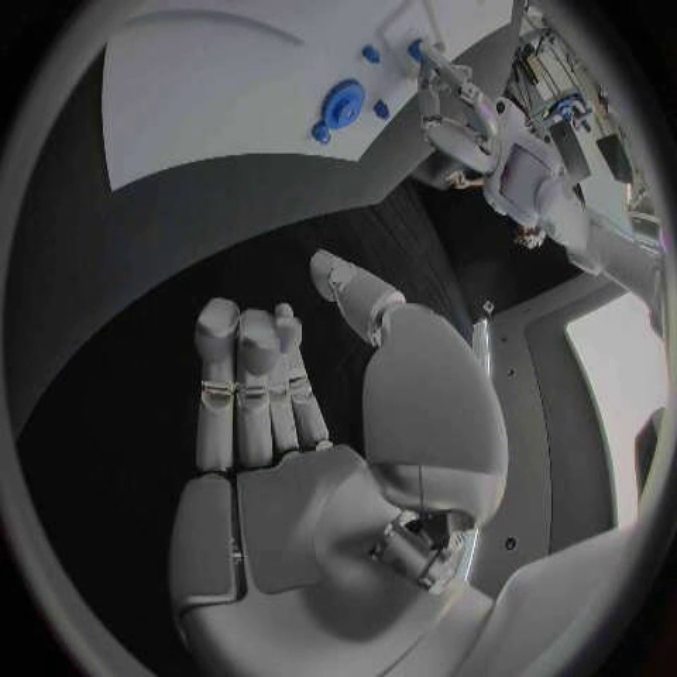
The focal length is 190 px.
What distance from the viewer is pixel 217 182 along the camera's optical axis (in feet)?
0.55

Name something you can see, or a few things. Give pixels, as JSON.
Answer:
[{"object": "disc", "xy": [343, 103]}]

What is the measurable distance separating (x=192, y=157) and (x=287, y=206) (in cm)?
23.0

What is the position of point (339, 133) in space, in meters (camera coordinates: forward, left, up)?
(0.221, -0.009, 0.243)

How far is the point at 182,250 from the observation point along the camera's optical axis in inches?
8.11

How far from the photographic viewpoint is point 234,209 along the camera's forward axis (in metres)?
0.23

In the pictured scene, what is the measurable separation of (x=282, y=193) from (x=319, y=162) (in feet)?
0.25

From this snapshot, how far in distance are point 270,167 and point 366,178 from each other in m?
0.34

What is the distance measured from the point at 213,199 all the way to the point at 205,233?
0.176 ft

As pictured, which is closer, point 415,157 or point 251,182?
point 251,182

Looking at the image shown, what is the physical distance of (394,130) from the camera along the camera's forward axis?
290 millimetres

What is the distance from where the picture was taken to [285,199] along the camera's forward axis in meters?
0.30

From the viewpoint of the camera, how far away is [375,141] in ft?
0.99

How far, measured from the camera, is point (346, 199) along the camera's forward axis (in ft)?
1.63

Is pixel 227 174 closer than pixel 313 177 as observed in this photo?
Yes

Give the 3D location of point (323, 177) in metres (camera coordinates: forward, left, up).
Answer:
(0.318, 0.018, 0.248)

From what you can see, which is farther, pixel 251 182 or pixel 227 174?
pixel 251 182

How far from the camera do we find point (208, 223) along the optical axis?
0.21 meters
